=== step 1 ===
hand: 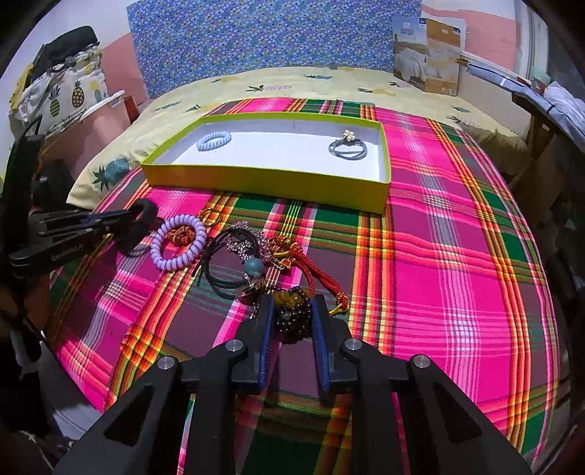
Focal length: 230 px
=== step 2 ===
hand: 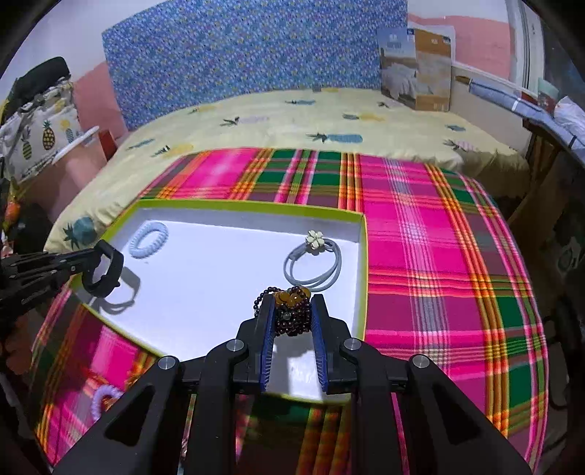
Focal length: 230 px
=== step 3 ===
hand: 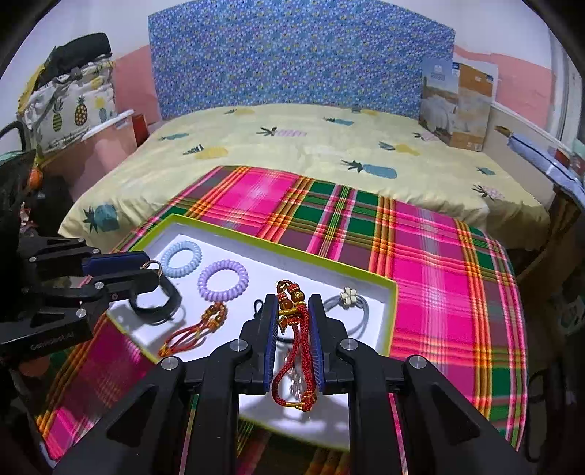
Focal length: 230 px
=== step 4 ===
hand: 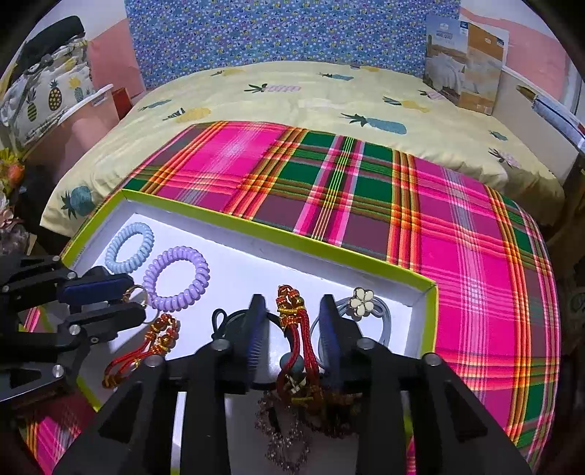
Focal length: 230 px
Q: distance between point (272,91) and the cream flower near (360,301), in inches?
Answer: 30.2 in
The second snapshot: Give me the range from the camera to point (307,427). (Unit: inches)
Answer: 4.2 in
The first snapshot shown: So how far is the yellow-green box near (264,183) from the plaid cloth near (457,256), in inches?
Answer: 7.3 in
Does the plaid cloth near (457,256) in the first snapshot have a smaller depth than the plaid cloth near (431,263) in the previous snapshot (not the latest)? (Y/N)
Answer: Y
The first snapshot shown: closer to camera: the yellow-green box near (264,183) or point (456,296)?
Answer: point (456,296)
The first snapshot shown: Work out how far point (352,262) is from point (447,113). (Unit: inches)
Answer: 37.6 in
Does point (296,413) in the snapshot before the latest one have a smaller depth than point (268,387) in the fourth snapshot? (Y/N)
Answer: N
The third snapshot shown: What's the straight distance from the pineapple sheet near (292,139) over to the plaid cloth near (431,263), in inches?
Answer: 27.1 in
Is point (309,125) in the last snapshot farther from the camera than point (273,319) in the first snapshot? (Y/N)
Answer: Y
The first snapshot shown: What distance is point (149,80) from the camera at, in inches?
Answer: 38.2 in
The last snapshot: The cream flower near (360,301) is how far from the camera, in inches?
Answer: 4.9 in
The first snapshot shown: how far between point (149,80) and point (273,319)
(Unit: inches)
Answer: 67.3 in
